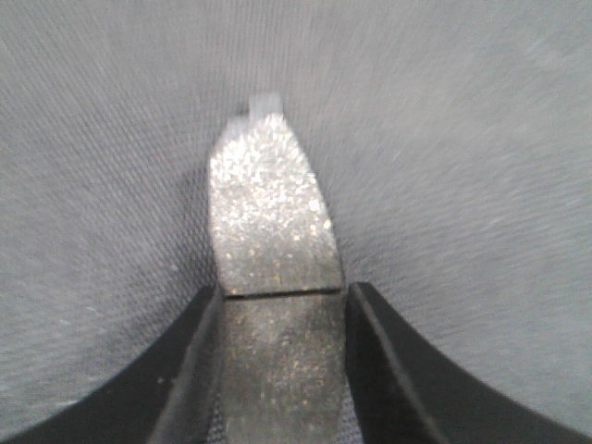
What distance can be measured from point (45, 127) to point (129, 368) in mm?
84

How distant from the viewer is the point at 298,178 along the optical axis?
12.4 centimetres

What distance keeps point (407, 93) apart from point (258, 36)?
52 millimetres

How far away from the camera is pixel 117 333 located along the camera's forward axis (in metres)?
0.136

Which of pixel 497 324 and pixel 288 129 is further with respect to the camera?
pixel 497 324

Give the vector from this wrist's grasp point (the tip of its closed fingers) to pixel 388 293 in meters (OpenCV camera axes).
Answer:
(0.033, 0.000, 0.031)

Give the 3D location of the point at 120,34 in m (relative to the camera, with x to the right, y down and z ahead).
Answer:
(-0.049, -0.050, 0.135)

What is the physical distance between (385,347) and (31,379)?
0.105 metres

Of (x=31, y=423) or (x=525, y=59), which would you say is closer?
(x=31, y=423)

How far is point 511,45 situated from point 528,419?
0.443 feet

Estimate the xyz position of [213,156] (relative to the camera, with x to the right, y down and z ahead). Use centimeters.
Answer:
(-2.0, -1.2, 12.3)

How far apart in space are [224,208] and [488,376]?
11.1cm

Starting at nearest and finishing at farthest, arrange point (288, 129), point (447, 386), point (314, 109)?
point (447, 386) < point (288, 129) < point (314, 109)

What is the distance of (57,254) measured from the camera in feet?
0.434

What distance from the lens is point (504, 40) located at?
0.158 meters

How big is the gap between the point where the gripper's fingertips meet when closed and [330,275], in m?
0.016

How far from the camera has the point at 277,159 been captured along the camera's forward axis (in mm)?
124

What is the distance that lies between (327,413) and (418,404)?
56 mm

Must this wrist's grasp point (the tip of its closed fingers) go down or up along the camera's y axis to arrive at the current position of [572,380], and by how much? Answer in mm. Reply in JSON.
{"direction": "down", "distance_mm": 34}

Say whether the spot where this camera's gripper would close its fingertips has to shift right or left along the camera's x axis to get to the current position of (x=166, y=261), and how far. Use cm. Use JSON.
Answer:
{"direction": "left", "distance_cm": 3.6}

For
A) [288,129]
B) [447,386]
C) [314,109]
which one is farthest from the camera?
[314,109]

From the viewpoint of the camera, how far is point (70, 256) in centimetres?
13.3

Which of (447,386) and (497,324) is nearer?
(447,386)

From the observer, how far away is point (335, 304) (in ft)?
0.393

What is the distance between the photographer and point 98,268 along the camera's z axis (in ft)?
0.441

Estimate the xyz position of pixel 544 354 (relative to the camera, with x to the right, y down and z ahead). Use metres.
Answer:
(0.091, 0.054, 0.163)

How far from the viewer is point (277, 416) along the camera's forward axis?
0.116 m
